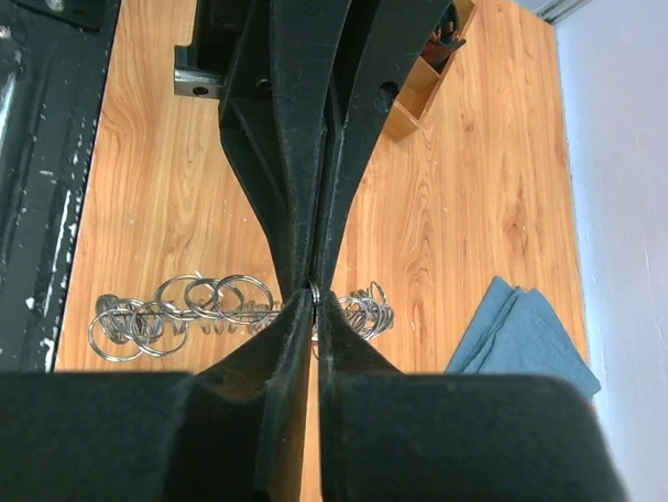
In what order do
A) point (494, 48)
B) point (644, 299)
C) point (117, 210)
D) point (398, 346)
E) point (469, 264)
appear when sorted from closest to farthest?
point (117, 210) < point (398, 346) < point (469, 264) < point (644, 299) < point (494, 48)

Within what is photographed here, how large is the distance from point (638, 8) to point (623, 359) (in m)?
0.572

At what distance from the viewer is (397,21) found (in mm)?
115

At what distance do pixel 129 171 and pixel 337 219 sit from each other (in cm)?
29.8

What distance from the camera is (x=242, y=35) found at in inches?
5.08

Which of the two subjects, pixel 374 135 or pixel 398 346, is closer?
pixel 374 135

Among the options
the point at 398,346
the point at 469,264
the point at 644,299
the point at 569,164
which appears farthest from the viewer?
the point at 569,164

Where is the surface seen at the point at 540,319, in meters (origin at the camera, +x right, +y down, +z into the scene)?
(0.283, 0.094, 0.584)

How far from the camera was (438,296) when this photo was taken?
0.532m

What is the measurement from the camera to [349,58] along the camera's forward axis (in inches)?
4.92

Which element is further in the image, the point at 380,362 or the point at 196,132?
the point at 196,132

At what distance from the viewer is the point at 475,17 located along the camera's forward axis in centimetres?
68.3

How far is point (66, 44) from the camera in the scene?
366mm

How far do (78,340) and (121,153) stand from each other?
0.162 metres

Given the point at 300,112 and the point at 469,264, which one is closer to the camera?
the point at 300,112

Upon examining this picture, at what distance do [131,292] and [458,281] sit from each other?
1.262 feet

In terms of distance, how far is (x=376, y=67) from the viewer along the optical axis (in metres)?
0.125

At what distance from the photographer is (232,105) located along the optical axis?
0.157 m

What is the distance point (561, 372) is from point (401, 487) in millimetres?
655

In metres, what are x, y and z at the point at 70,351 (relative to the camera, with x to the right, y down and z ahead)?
(-0.204, 0.078, 0.330)

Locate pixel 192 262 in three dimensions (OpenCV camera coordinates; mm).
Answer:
(-129, 10, 389)

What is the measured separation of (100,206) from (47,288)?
0.254ft

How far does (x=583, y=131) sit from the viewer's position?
74.8cm
